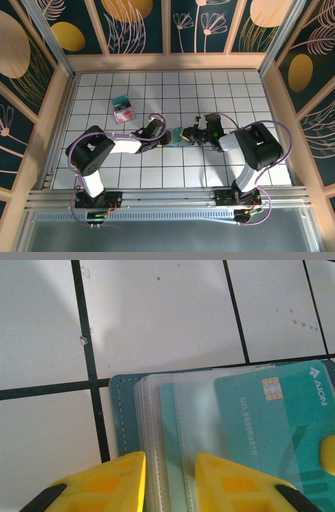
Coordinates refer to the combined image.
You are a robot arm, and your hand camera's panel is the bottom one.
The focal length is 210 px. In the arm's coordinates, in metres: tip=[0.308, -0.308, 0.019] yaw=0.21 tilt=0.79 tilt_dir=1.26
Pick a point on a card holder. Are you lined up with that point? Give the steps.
Card holder: at (125, 417)
Spot straight below the gripper: (169, 462)
Gap right in the image ≈ -0.020 m
Gap up in the image ≈ 0.020 m
Image right, in the arm's axes = (cos(yaw), sin(yaw)) = (cos(0.21), sin(0.21)) = (0.978, 0.208)
Image up, in the arm's axes = (-sin(yaw), cos(yaw)) = (-0.208, 0.978)
Move = gap right × image right + gap up × image up = -0.020 × (0.978, 0.208) + 0.020 × (-0.208, 0.978) = (-0.024, 0.015) m
New position = tip + move = (0.308, -0.308) + (-0.024, 0.015) = (0.284, -0.293) m
Length of the move = √((-0.024)² + 0.015²) = 0.028 m
Lined up (within 0.02 m)? 0.028 ≥ 0.02, so no
